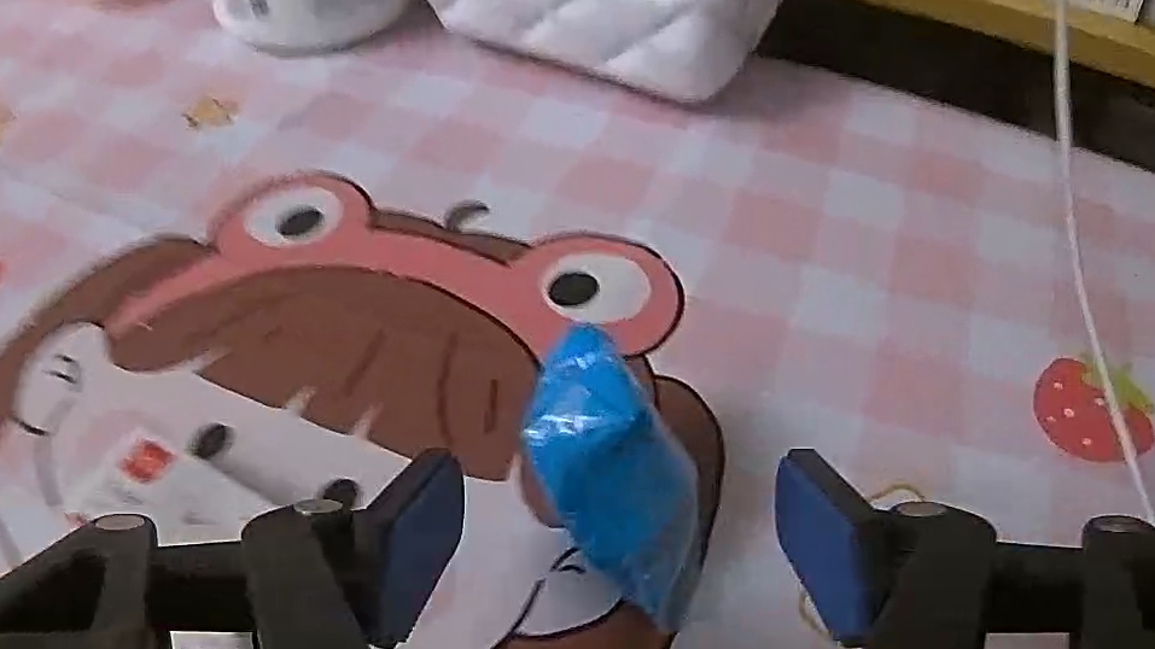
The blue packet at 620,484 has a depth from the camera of 16 cm.
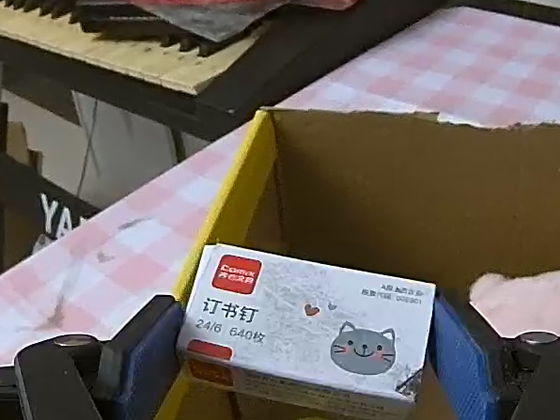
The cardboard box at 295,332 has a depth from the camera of 14 cm.
